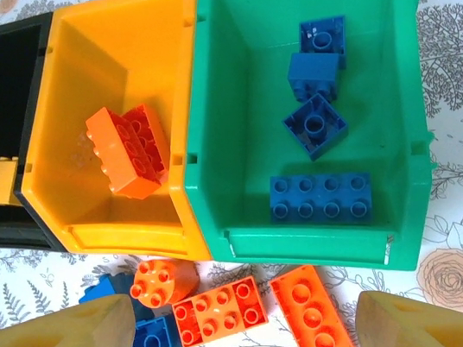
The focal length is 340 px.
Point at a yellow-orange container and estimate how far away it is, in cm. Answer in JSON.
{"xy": [100, 43], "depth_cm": 27.0}
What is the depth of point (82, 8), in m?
0.241
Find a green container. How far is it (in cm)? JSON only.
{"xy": [221, 103], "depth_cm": 21.1}
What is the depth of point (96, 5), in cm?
23.7
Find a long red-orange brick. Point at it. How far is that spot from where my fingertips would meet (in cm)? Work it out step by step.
Where the fingertips would meet: pixel (245, 308), depth: about 9.3 cm
Long red-orange brick: pixel (314, 318), depth: about 21.4 cm
Forward = object depth - fingertip depth = 21.4 - 9.3 = 12.1 cm
Right of the fingertips: about 4.6 cm
Down from the fingertips: about 5.3 cm
Total distance = sqrt(forward^2 + right^2 + down^2) = sqrt(12.1^2 + 4.6^2 + 5.3^2) = 14.0 cm
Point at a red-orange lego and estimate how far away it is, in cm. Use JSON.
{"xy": [126, 151], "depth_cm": 23.4}
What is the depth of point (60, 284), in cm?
29.6
